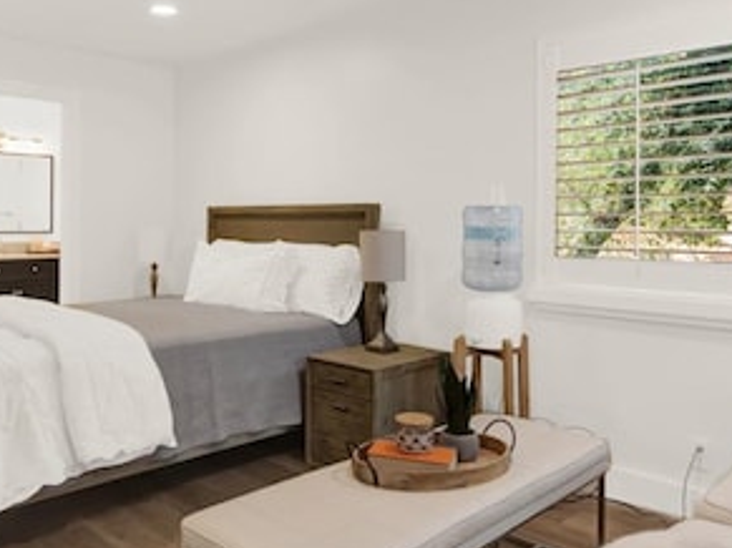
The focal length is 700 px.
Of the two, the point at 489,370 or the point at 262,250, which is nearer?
the point at 489,370

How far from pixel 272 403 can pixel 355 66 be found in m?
2.02

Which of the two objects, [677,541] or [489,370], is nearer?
[677,541]

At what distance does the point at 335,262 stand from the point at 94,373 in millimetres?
1604

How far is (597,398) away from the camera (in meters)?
3.24

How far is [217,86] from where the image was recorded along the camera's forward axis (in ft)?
16.8

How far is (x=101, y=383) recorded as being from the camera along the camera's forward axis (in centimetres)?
274

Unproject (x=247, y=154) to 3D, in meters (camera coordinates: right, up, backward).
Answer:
(-0.86, 0.86, -4.87)

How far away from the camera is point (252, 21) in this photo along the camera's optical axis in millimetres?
4209

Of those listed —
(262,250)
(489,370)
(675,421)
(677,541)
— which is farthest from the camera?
(262,250)

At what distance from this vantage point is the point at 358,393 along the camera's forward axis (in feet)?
11.0

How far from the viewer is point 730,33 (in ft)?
9.11

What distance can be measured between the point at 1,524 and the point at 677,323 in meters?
2.91

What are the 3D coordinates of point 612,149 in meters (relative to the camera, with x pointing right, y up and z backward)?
(1.09, 0.57, -3.13)

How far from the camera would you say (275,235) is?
15.0 feet

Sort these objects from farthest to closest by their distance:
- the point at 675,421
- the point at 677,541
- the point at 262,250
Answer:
the point at 262,250 > the point at 675,421 > the point at 677,541

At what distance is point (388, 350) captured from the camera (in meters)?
3.63

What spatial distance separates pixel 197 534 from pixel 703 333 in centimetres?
217

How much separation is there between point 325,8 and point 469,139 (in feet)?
4.05

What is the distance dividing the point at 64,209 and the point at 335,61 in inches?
89.3

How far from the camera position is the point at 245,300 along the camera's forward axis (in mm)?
4115

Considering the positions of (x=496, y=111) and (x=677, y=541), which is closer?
(x=677, y=541)

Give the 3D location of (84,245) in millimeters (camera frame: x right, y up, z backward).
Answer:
(-2076, 223, -4981)
